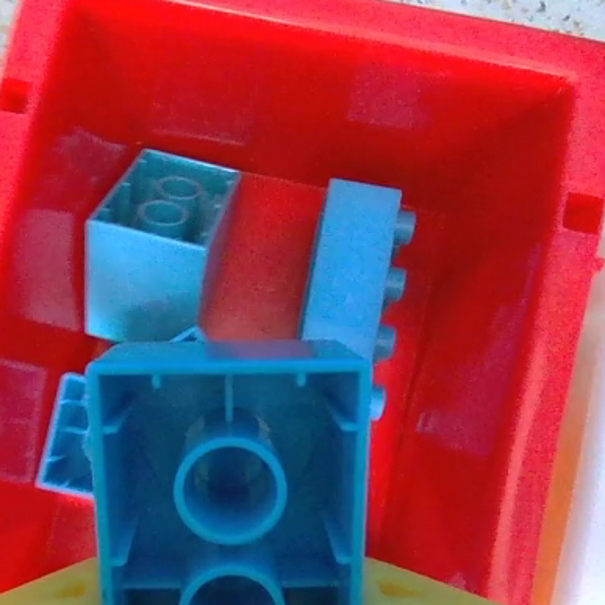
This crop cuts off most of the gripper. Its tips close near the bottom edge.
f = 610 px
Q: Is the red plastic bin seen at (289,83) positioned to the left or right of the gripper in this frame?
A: Right, judging by the image.
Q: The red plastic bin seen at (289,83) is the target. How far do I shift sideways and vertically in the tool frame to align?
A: Aligning the claw with the red plastic bin seen at (289,83) in the end effector's frame takes 1.3 cm right and 6.8 cm up.
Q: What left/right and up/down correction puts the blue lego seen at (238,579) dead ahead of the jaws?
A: 0.1 cm right and 1.1 cm up, then it's aligned.
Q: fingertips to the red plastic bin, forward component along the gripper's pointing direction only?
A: Looks like 8.5 cm.
